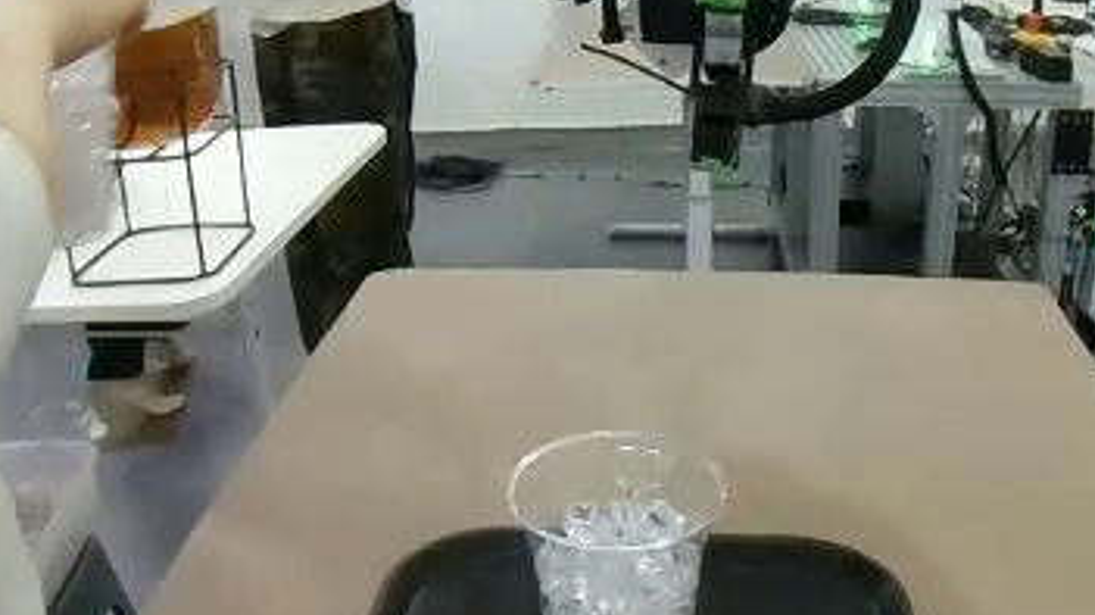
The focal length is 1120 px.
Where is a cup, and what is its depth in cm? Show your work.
Pixel: (619, 510)
Edges: (533, 552), (696, 592)
Size in the image = sqrt((696 - 533)**2 + (592 - 552)**2) = 168 px
Physical size ~ 7.2 cm
Depth = focal length * physical size / size in the image = 1120 * 7.2 / 168 = 48.0 cm
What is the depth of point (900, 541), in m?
0.619
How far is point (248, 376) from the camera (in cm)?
261.6
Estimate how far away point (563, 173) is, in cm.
396.9
